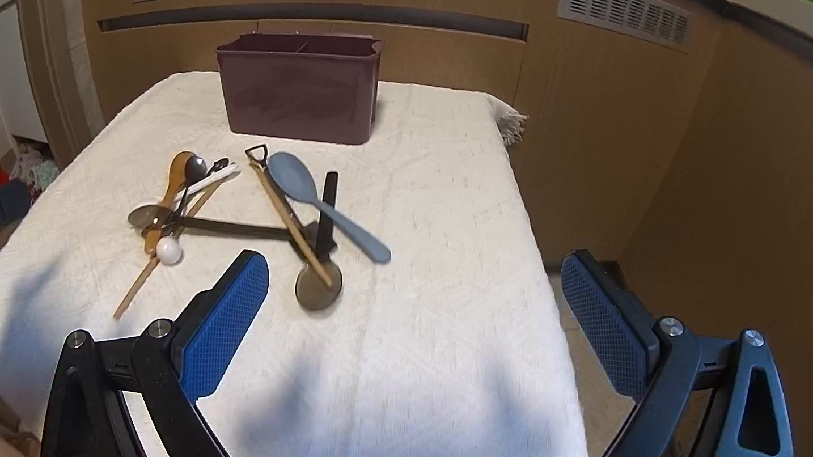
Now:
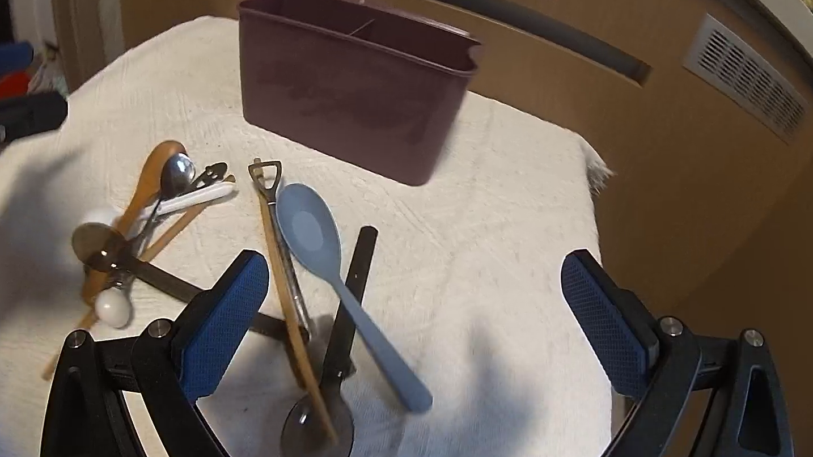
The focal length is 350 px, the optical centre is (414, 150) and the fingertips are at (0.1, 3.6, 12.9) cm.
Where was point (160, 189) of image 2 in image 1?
[186, 179]
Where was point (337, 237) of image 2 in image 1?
[312, 179]
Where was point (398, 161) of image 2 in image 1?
[344, 133]
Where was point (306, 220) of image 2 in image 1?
[290, 173]
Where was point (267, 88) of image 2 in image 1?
[244, 109]
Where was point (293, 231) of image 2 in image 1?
[283, 181]
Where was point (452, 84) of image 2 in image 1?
[362, 67]
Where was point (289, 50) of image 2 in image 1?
[254, 79]
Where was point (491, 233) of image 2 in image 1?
[418, 161]
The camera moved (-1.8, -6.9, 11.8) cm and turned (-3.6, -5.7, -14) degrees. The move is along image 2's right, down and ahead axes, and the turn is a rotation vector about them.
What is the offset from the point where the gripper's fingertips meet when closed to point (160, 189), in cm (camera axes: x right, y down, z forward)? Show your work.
Same point in image 1: (186, 179)
Lens distortion: too large to triangulate
Depth: about 19.5 cm
Right of the camera: about -17.6 cm
Down from the camera: about 2.7 cm
Offset = (right, down, depth) - fingertips = (-17.6, 2.7, 19.5) - (0.1, 3.6, 12.9) = (-17.7, -0.9, 6.6) cm
Would the fingertips close on that exact spot? no
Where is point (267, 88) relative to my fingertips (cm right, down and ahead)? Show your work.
Same point in image 1: (244, 109)
Lens distortion: too large to triangulate
Depth: about 25.6 cm
Right of the camera: about -11.6 cm
Down from the camera: about -4.8 cm
Offset = (right, down, depth) - fingertips = (-11.6, -4.8, 25.6) - (0.1, 3.6, 12.9) = (-11.7, -8.4, 12.7) cm
Would the fingertips close on that exact spot? no
